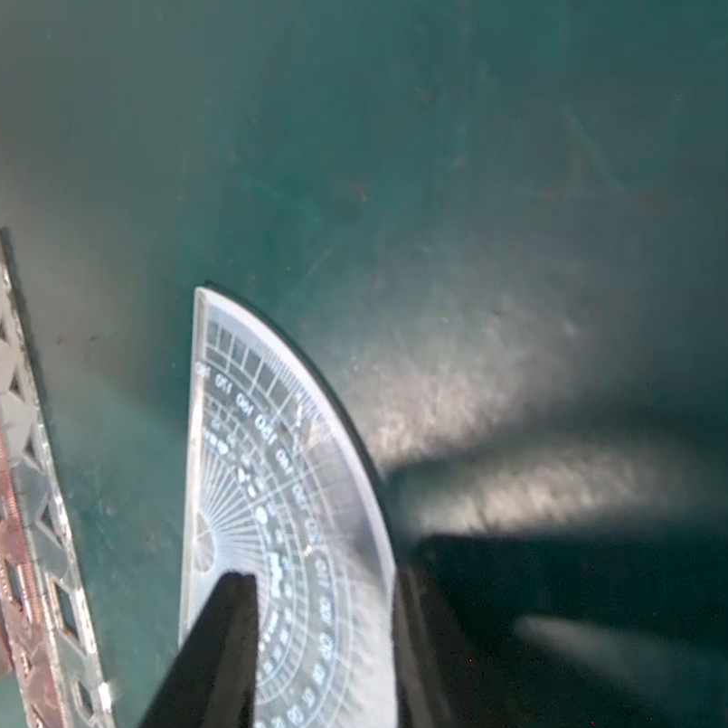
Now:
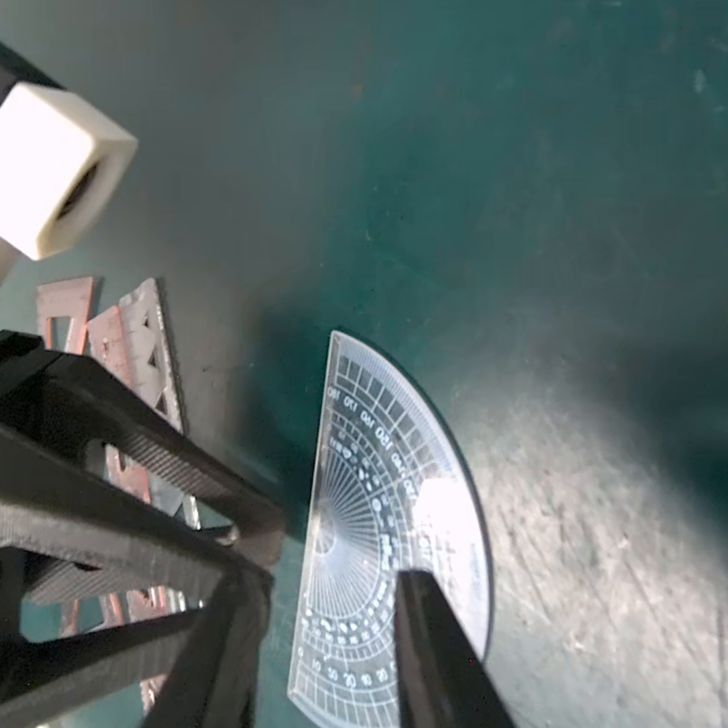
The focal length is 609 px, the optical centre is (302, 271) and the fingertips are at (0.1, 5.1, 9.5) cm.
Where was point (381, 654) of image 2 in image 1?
[276, 697]
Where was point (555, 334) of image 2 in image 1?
[484, 280]
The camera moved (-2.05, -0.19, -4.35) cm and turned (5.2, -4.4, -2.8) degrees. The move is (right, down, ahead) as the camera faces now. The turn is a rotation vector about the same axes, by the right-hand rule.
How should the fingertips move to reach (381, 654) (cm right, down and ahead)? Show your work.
In image 1: (276, 697)
Lens distortion: small
Corrected for the turn = (276, 697) rotated by (-5.2, 4.4, 2.8) degrees = (299, 783)
Disparity in y = 783 - 654 = 129 px
Pixels from centre = 783 - 271 = 512 px
Depth = (focal length * move down - pixels from centre * move ahead) / disparity = (609 * (-0.19) - 512 * (-4.35)) / 129 = (-115.71 - (-2227.2)) / 129 = 2111.49 / 129 = 16.4 cm
Right of the camera ≈ 2.1 cm
Down from the camera ≈ 9.6 cm
From the fingertips = (right, down, depth) - fingertips = (2.1, 9.6, 16.4) - (0.1, 5.1, 9.5) = (2.0, 4.5, 6.9) cm
Between the fingers? no
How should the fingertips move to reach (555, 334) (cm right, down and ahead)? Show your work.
In image 1: (484, 280)
Lens distortion: small
Corrected for the turn = (484, 280) rotated by (-5.2, 4.4, 2.8) degrees = (536, 347)
Disparity in x = 536 - 555 = -19 px
Pixels from centre = 536 - 302 = 234 px
Depth = (focal length * move right - pixels from centre * move ahead) / disparity = (609 * (-2.05) - 234 * (-4.35)) / (-19) = (-1248.45 - (-1017.9)) / (-19) = -230.55 / (-19) = 12.1 cm
Right of the camera = (x - centre x) * depth / focal length = (555 - 302) * 12.1 / 609 = 5.0 cm
Down from the camera = (y - centre y) * depth / focal length = (334 - 271) * 12.1 / 609 = 1.3 cm
From the fingertips = (right, down, depth) - fingertips = (5.0, 1.3, 12.1) - (0.1, 5.1, 9.5) = (4.9, -3.8, 2.6) cm
Between the fingers? no
